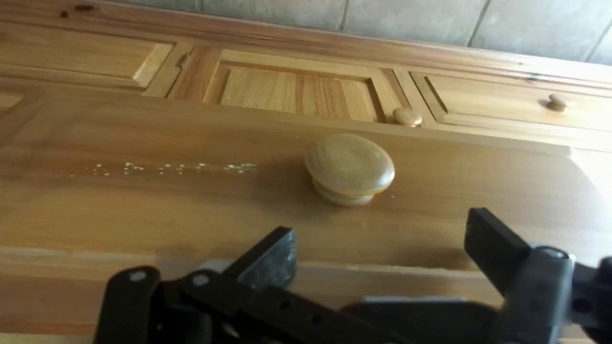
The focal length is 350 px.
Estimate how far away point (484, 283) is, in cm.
14.9
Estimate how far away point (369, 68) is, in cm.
66.7
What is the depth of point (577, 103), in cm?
66.9
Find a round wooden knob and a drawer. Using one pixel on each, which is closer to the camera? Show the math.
Round wooden knob: at (407, 116), depth ≈ 53.0 cm
Drawer: at (479, 102), depth ≈ 62.2 cm
Compare the depths: 53.0 < 62.2
Answer: round wooden knob
